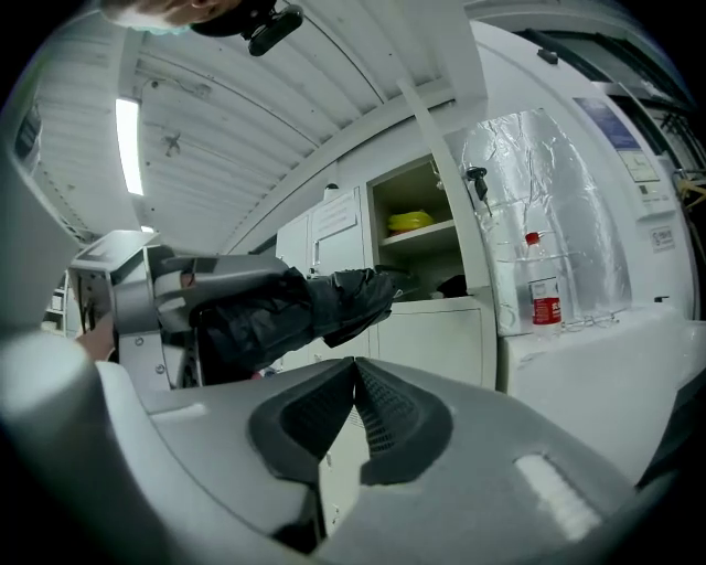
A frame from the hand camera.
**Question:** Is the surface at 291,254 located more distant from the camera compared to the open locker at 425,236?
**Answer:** yep

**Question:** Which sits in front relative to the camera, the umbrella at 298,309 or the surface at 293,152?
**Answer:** Pretty sure it's the umbrella at 298,309.

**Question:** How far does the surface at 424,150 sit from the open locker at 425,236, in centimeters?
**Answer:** Roughly 26.6 centimeters in a straight line.

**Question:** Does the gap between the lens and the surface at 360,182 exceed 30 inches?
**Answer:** nope

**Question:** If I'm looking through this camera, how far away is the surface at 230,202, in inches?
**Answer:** The camera is 73.8 inches from the surface at 230,202.

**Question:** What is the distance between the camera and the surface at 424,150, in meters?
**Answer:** Its depth is about 0.405 meters.

